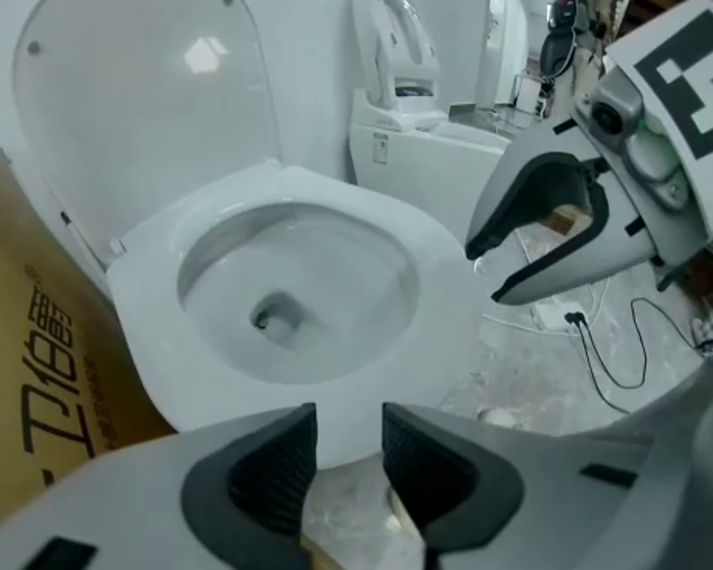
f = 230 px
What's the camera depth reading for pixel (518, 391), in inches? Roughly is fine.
21
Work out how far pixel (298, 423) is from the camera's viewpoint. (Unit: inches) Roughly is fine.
4
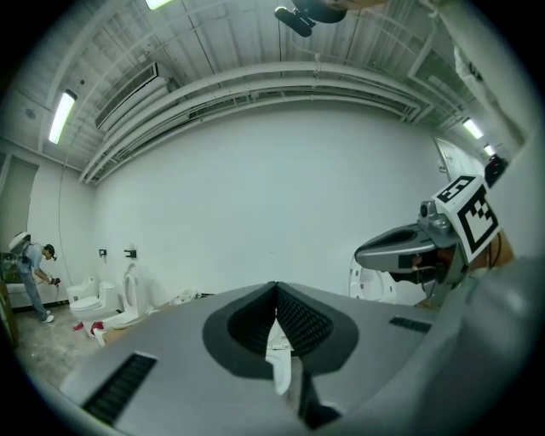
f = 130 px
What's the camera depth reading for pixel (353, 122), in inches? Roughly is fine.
44
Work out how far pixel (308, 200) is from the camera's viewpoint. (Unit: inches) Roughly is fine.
40
